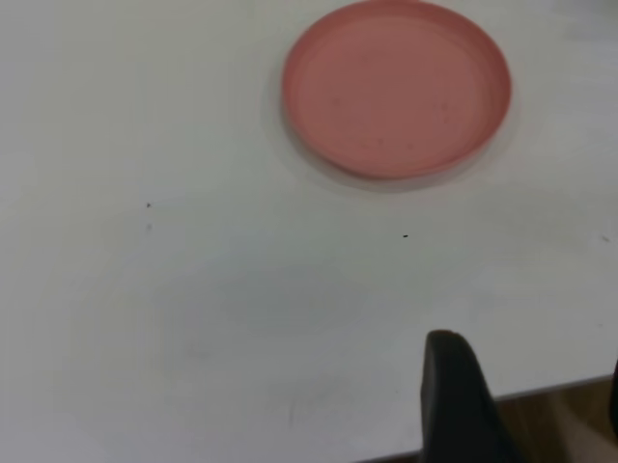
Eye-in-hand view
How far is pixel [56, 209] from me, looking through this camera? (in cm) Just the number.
49.4

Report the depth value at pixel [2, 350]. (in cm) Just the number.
44.0

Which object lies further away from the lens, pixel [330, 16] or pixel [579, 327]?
pixel [330, 16]

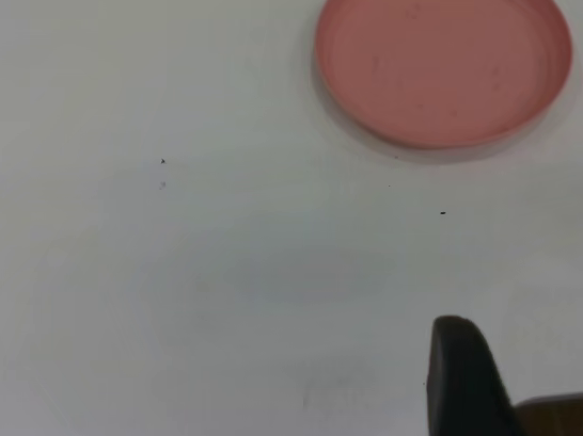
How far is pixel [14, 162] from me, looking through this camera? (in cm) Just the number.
51.1

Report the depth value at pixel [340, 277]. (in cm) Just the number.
45.2

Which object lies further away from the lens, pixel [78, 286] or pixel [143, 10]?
pixel [143, 10]

